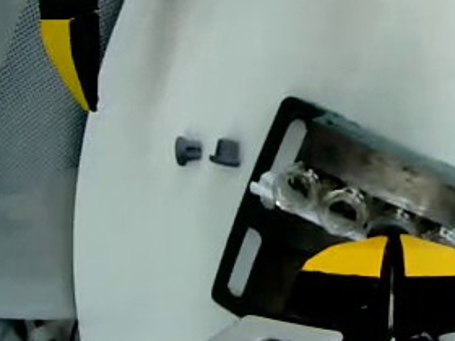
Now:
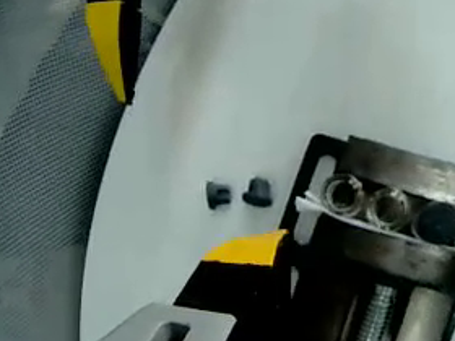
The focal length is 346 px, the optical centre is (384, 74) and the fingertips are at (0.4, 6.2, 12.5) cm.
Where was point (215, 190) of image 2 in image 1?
[184, 146]
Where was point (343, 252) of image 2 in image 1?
[289, 241]
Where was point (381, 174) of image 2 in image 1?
[343, 169]
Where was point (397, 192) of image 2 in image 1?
[355, 194]
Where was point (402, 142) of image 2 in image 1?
[385, 122]
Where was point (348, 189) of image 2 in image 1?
[305, 182]
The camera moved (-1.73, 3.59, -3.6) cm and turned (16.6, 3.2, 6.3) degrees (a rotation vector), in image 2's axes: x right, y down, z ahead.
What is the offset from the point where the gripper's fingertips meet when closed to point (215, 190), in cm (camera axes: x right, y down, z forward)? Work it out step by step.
Same point in image 1: (184, 146)
Lens distortion: significant, but it mostly cancels in the depth
Without the rotation = (184, 146) rotated by (-16.6, -3.2, -6.3) degrees = (146, 294)
Parallax in y = 294 - 190 = 104 px
Pixels from centre = 294 - 74 = 220 px
Depth = (focal length * move down - pixels from centre * move ahead) / parallax = (346 * 3.59 - 220 * (-3.6)) / 104 = (1242.14 - (-792)) / 104 = 2034.14 / 104 = 19.6 cm
Right of the camera ~ -11.0 cm
Down from the camera ~ 7.5 cm
Offset = (right, down, depth) - fingertips = (-11.0, 7.5, 19.6) - (0.4, 6.2, 12.5) = (-11.4, 1.3, 7.1) cm
Between the fingers? no
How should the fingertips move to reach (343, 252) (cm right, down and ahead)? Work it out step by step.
Same point in image 1: (289, 241)
Lens distortion: significant, but it mostly cancels in the depth
Without the rotation = (289, 241) rotated by (-16.6, -3.2, -6.3) degrees = (274, 409)
Parallax in y = 409 - 252 = 157 px
Pixels from centre = 409 - 74 = 335 px
Depth = (focal length * move down - pixels from centre * move ahead) / parallax = (346 * 3.59 - 335 * (-3.6)) / 157 = (1242.14 - (-1206)) / 157 = 2448.14 / 157 = 15.6 cm
Right of the camera ~ -2.0 cm
Down from the camera ~ 8.9 cm
Offset = (right, down, depth) - fingertips = (-2.0, 8.9, 15.6) - (0.4, 6.2, 12.5) = (-2.4, 2.7, 3.1) cm
Between the fingers? no
